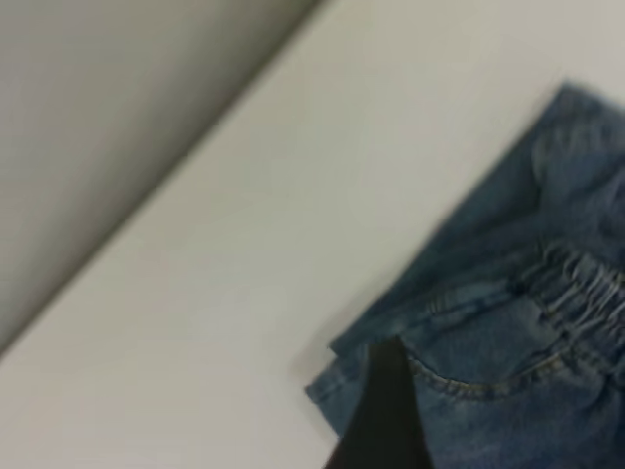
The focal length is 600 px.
Question: Please tell me the depth of point (x=398, y=104) as seen from the camera. Use a full sentence.
Answer: Seen from the camera, point (x=398, y=104) lies at a depth of 40.1 cm.

Question: Who's closer to the camera, point (x=386, y=251) or point (x=100, y=279)? Use a full sentence.
Answer: Of the two, point (x=386, y=251) and point (x=100, y=279), the one nearest the camera is point (x=386, y=251).

Question: In this picture, how far from the camera is point (x=312, y=139)? Use a full sentence.
Answer: Along the camera's viewing axis, point (x=312, y=139) is 41.5 cm out.

Question: Give me the range from the camera to point (x=247, y=323). Use a full sentence.
Answer: From where the picture was taken, point (x=247, y=323) is about 40.5 cm away.

Question: What is the depth value of point (x=548, y=60)? Use a full sentence.
Answer: The range from the camera to point (x=548, y=60) is 38.0 cm.

Question: Tell me the distance from the viewpoint to point (x=227, y=328). Use a full sentence.
Answer: Point (x=227, y=328) has a depth from the camera of 40.8 cm.

